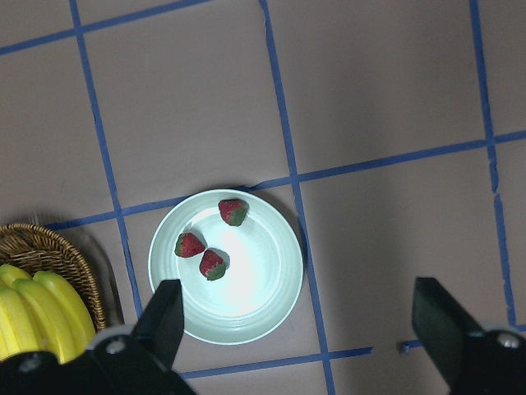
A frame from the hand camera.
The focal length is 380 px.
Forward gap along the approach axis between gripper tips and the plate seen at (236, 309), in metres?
0.313
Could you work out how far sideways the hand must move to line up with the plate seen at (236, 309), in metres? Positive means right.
-0.062
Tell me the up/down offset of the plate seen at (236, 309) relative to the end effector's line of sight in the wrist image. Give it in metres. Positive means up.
-0.177
